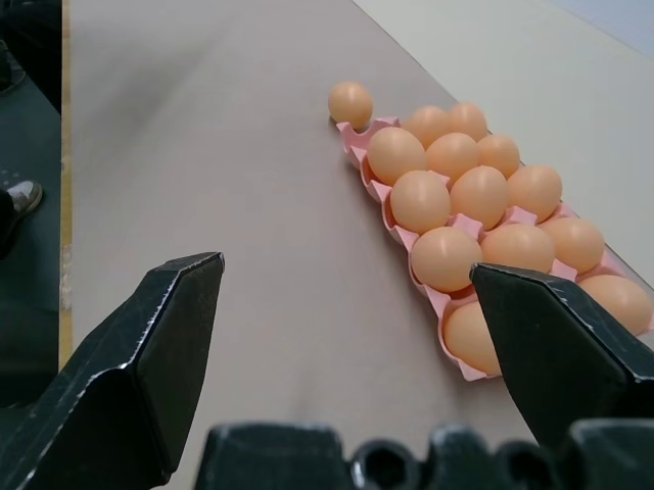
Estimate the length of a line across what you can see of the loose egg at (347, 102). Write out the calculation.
Actual size: about 4.3 cm
Edges: (329, 96), (373, 112)
Apparent size = sqrt((373 - 329)^2 + (112 - 96)^2) = 47 px
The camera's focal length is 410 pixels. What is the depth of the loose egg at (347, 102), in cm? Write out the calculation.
Distance from the camera = focal length * actual size / apparent size = 410 * 4.3 / 47 = 37.5 cm
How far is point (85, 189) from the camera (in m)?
0.299
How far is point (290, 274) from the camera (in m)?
0.264
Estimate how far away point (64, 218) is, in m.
0.277
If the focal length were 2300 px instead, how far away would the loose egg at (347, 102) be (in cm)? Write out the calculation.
Distance from the camera = focal length * actual size / apparent size = 2300 * 4.3 / 47 = 210.4 cm
